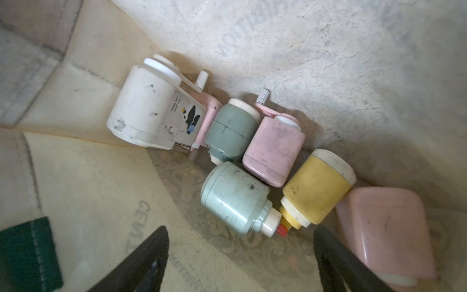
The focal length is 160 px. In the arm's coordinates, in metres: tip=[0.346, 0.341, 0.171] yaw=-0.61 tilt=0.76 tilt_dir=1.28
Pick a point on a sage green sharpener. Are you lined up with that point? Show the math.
Sage green sharpener: pixel (236, 124)
Where the gripper would land, going straight down: (257, 218)
Gap right in the picture ≈ -0.028 m
Gap up in the picture ≈ 0.101 m
Picture right, in the arm's axes = (cos(yaw), sin(yaw)) = (cos(-0.61), sin(-0.61)) = (0.820, -0.573)
Picture up, in the arm's axes = (-sin(yaw), cos(yaw)) = (0.573, 0.820)
Move = gap right × picture right + gap up × picture up = -0.028 × (0.820, -0.573) + 0.101 × (0.573, 0.820) = (0.035, 0.099) m
New position = tip + move = (0.346, 0.341) + (0.035, 0.099) = (0.381, 0.440) m
Length of the move = √(0.035² + 0.099²) = 0.105 m
Lined up (within 0.02 m)? 0.105 ≥ 0.02, so no
